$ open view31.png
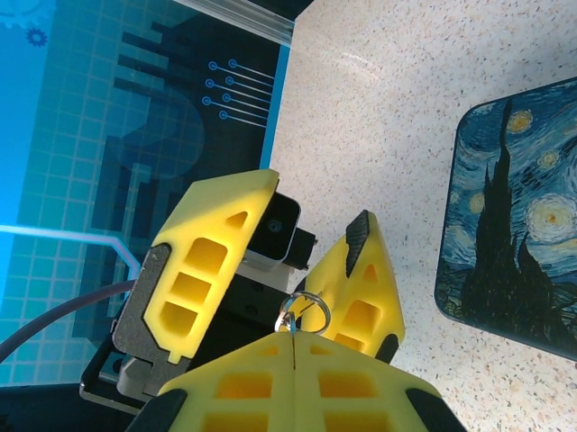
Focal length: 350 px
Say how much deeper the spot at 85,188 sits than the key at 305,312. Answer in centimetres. 49.8 cm
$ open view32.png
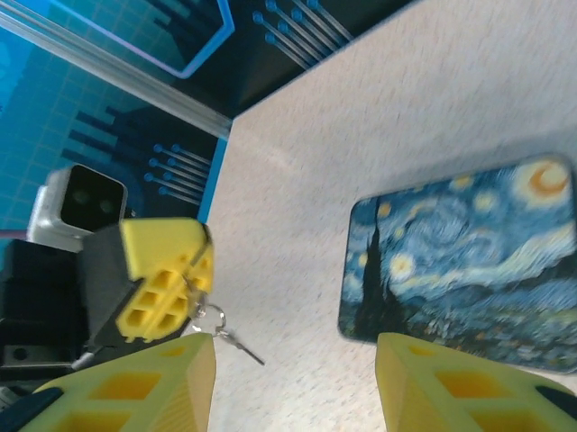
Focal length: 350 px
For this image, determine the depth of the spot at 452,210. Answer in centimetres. 25.8 cm
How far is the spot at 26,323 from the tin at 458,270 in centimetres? 25.1 cm
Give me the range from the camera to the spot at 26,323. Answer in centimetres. 16.4 cm
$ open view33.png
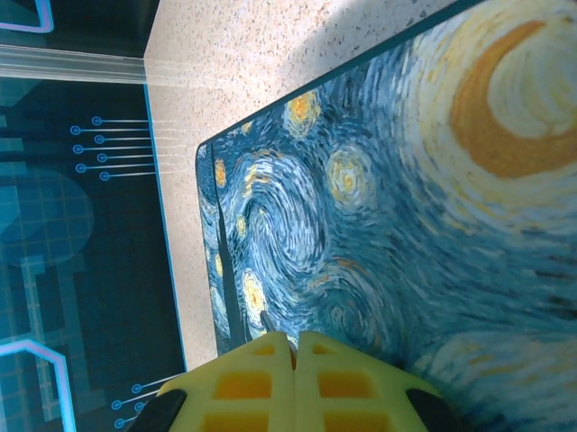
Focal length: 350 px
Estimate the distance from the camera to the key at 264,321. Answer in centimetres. 13.0 cm
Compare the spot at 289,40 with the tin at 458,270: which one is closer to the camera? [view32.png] The tin at 458,270
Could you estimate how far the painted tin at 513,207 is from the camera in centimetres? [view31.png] 18.0 cm
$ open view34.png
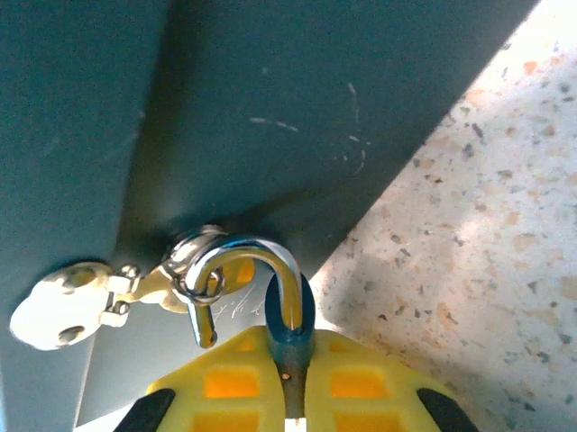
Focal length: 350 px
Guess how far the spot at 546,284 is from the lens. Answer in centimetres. 6.1 cm
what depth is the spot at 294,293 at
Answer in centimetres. 7.1 cm
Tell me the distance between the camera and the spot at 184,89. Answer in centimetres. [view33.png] 44.9 cm
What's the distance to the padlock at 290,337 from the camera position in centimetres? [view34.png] 7.2 cm
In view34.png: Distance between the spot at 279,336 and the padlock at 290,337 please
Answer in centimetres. 0.2 cm
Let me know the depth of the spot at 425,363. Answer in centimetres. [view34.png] 7.9 cm
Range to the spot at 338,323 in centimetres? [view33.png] 9.0 cm
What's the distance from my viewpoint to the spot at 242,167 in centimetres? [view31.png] 75.8 cm
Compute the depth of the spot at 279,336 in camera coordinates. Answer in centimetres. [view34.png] 7.3 cm
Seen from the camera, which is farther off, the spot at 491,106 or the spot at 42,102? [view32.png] The spot at 42,102
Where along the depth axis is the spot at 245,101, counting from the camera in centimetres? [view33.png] 29.9 cm
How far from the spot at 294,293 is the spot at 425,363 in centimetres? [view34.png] 3.6 cm
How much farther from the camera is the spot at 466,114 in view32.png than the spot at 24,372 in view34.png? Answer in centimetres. 29.3 cm
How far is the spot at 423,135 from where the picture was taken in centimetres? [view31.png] 34.6 cm
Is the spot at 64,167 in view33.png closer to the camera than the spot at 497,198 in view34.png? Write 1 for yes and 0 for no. 0
